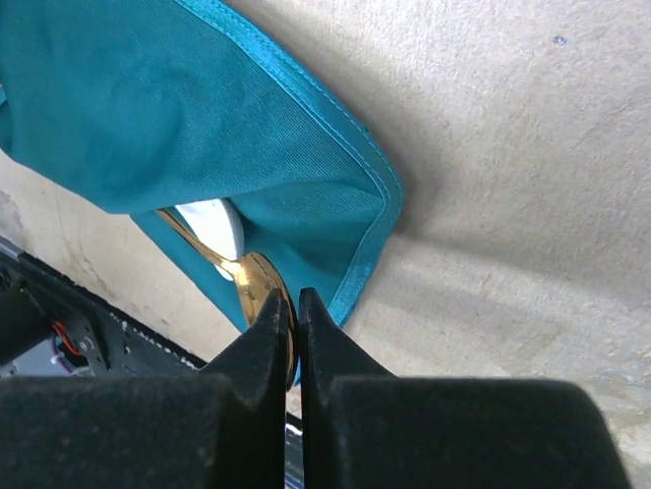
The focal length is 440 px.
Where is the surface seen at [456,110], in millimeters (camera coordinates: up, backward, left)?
(40, -134, -38)

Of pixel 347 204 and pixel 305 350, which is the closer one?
pixel 305 350

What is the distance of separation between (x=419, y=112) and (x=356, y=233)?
0.05 m

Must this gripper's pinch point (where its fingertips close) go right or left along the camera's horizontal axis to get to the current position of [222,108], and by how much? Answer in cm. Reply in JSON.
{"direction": "left", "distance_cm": 2.7}

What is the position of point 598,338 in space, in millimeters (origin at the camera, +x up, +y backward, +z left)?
(-30, -144, -87)

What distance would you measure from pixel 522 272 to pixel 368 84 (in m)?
0.08

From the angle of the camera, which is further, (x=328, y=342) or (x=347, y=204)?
(x=347, y=204)

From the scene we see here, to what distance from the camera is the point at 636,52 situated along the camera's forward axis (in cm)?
10.6

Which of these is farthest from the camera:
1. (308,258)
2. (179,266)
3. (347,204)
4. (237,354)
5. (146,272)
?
(146,272)

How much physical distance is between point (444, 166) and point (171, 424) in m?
0.13

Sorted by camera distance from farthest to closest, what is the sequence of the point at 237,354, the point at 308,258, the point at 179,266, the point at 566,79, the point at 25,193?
the point at 25,193 > the point at 179,266 > the point at 308,258 > the point at 566,79 > the point at 237,354

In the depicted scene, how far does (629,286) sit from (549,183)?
0.125ft

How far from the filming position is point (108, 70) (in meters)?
0.18

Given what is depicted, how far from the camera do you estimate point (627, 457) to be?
0.16 m

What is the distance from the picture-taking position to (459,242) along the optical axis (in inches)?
6.10

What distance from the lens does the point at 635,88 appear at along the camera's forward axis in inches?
4.32

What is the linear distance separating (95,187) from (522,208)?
19.8cm

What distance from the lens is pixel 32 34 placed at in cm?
19.3

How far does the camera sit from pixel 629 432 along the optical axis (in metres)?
0.15

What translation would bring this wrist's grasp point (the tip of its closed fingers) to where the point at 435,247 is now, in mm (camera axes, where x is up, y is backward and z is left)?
(17, -11, -50)

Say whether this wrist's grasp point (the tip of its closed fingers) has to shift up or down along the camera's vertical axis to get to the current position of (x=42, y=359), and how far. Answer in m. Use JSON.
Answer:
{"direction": "down", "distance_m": 0.120}

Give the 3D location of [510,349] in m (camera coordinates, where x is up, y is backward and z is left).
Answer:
(-0.038, -0.164, -0.067)

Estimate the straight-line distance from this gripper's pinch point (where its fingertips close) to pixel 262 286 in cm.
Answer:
1.9

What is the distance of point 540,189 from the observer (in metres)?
0.13

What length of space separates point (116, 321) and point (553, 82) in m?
0.35

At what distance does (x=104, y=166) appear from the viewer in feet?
0.69

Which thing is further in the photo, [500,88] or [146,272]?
[146,272]
